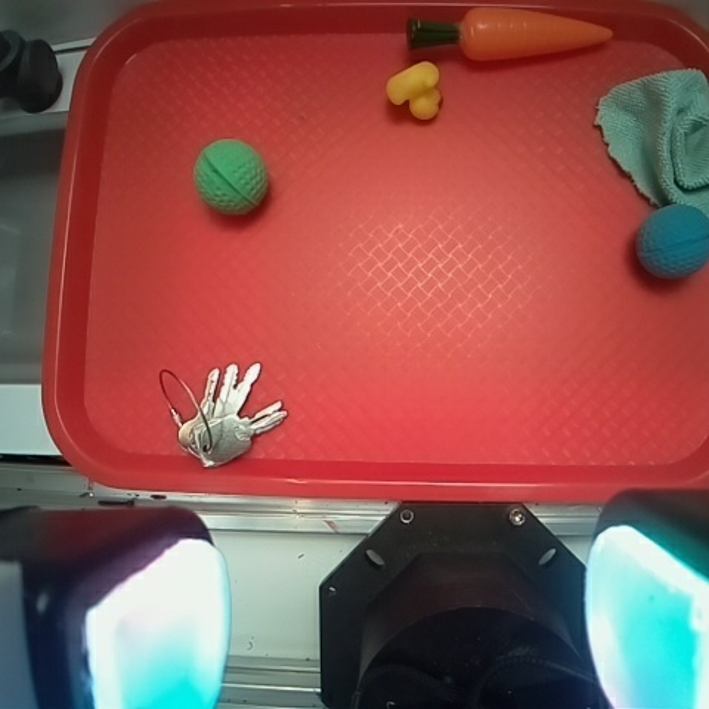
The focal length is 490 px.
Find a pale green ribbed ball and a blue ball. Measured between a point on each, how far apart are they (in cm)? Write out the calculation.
Pale green ribbed ball: at (229, 175), depth ~ 25.8 cm
Blue ball: at (674, 241), depth ~ 24.6 cm
Gap in the image plane ~ 23.7 cm
Depth gap = 25.8 - 24.6 = 1.2 cm
Distance = sqrt(gap in the image plane**2 + depth gap**2) = sqrt(23.7**2 + 1.2**2) = 23.7 cm
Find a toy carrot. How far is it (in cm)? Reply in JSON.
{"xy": [519, 33], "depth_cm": 27.7}
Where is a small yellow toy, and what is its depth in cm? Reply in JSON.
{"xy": [417, 89], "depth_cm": 27.4}
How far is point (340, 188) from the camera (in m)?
0.294
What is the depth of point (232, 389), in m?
0.285
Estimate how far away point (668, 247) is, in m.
0.247
